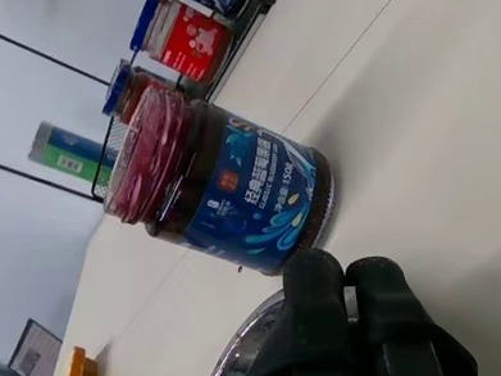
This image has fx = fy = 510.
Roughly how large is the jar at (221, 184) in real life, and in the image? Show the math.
True size ≈ 8.7 cm
Endpoints: (123, 148), (326, 223)
Apparent size = √((326 − 123)² + (223 − 148)²) = 216 px
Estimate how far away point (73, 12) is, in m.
0.635
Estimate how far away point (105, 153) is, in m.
0.700
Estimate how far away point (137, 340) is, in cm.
42.5
